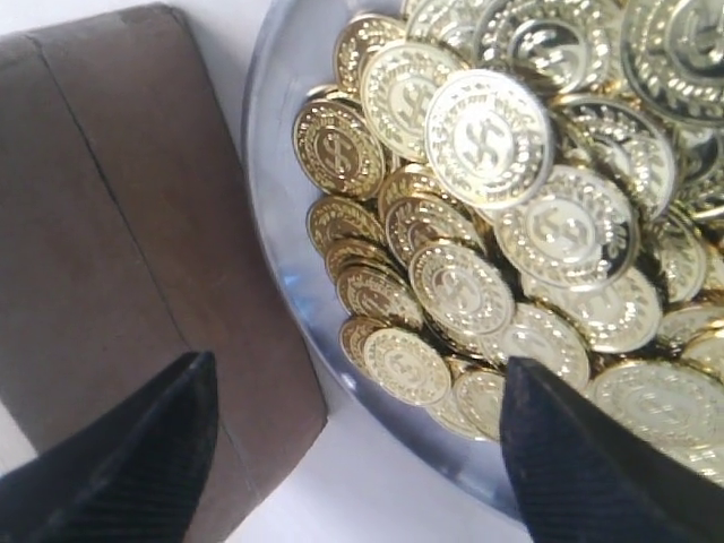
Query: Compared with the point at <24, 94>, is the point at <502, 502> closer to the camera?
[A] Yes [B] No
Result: B
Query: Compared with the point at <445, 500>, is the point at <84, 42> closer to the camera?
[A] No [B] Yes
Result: B
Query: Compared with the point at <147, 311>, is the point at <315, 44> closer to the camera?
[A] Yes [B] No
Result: A
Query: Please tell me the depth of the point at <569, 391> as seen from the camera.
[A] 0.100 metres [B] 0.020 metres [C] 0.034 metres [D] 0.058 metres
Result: A
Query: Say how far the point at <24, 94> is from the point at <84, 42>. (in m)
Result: 0.025 metres
